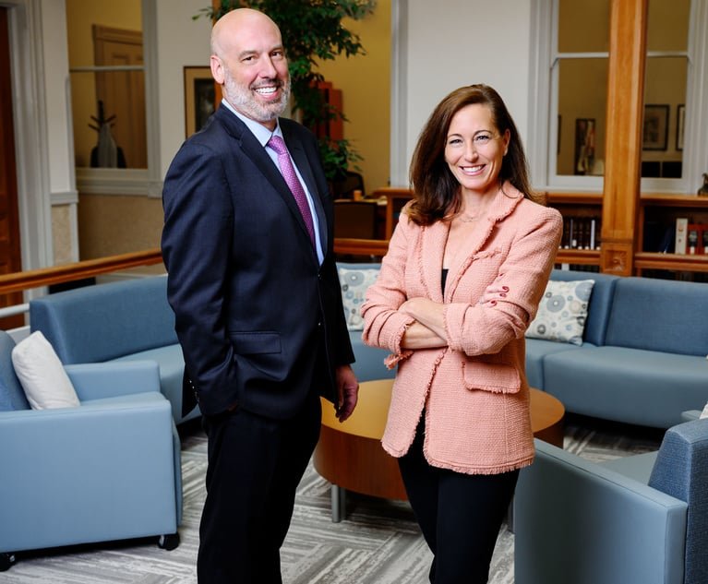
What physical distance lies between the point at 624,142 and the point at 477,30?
2.16 m

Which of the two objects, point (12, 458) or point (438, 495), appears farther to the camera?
point (12, 458)

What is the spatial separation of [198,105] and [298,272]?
6.74 m

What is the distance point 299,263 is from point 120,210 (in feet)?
24.2

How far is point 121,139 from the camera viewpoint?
368 inches

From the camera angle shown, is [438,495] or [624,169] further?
[624,169]

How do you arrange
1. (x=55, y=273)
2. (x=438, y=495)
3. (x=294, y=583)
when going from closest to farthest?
(x=438, y=495), (x=294, y=583), (x=55, y=273)

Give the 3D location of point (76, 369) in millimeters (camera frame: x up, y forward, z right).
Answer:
(-346, 4145, -1240)

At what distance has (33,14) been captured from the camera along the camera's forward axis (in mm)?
7570

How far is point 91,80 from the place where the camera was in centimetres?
933

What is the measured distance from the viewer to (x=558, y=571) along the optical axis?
276cm

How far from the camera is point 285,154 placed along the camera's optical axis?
2342mm

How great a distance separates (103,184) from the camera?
927 centimetres

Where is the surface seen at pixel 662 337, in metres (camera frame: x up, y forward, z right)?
(-0.25, 5.22, 1.73)

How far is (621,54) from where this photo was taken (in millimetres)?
5586

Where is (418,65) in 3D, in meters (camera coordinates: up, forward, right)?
(1.84, 7.54, 0.52)

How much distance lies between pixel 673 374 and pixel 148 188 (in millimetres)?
5796

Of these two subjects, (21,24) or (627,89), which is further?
(21,24)

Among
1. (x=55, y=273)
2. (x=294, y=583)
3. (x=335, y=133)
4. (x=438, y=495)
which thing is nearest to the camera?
(x=438, y=495)

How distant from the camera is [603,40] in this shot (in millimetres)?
7473

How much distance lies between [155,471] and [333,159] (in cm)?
341

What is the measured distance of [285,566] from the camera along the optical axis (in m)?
3.50

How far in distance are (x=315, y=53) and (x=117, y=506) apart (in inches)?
159
